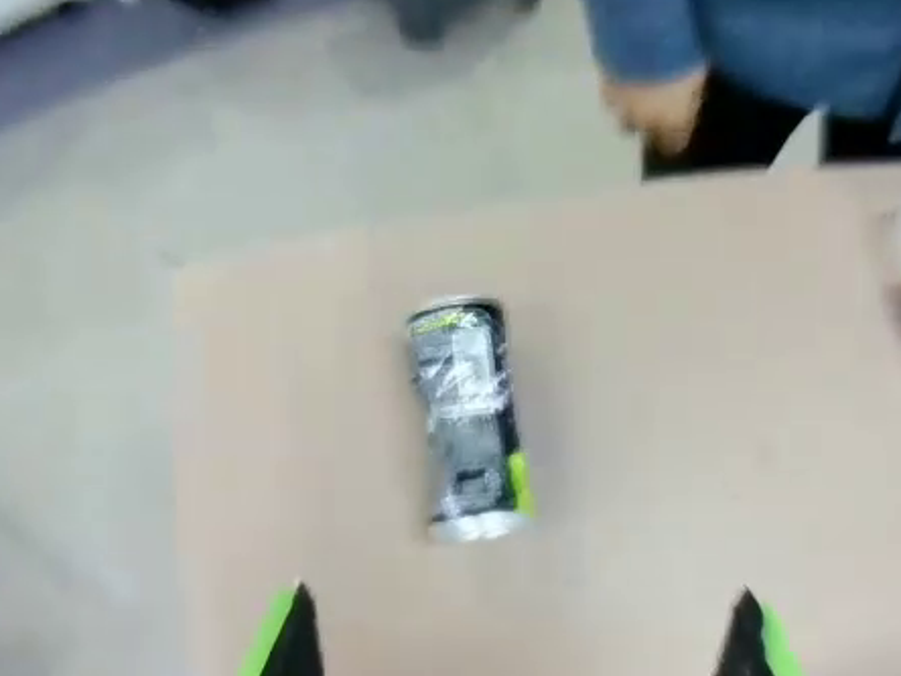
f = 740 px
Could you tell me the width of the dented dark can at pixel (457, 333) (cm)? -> approximately 4.1 cm
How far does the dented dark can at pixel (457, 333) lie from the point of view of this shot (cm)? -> approximately 36.1 cm
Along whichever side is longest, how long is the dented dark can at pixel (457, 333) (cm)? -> approximately 12.0 cm
